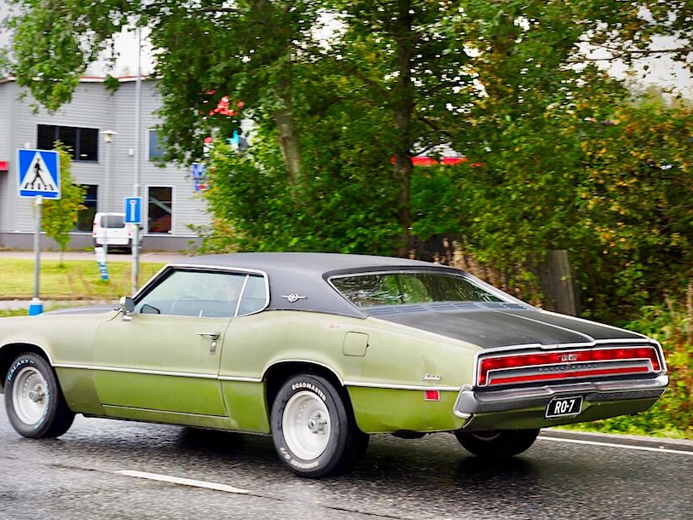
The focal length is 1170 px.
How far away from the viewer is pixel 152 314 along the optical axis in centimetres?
857

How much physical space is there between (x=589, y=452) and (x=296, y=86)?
9.72m

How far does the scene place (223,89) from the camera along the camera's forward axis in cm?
1761

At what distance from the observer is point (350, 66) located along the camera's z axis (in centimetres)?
1801

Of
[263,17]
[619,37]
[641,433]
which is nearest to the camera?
[641,433]

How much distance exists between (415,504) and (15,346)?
13.1 ft

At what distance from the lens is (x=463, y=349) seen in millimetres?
6912

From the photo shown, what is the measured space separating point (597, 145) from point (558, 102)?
1158mm

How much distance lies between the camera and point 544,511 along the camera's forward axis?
683 cm

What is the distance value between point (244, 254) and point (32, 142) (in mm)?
48606

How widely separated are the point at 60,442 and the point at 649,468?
452 cm

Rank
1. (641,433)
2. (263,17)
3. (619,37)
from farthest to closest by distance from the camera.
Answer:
(263,17) > (619,37) > (641,433)

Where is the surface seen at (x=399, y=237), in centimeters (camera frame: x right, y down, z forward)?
(80, -34, 1777)

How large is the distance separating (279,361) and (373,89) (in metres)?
11.0

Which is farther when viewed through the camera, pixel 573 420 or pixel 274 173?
pixel 274 173

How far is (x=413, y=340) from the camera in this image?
7.08 m

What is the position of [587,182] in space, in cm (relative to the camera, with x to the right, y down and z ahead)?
(297, -96, 1455)

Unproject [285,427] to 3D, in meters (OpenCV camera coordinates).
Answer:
(-0.40, 1.11, 7.70)

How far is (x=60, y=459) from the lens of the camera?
843cm

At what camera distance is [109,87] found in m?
18.5

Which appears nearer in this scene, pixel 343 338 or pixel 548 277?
pixel 343 338

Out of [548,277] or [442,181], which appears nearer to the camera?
[548,277]

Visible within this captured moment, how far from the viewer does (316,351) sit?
7455mm
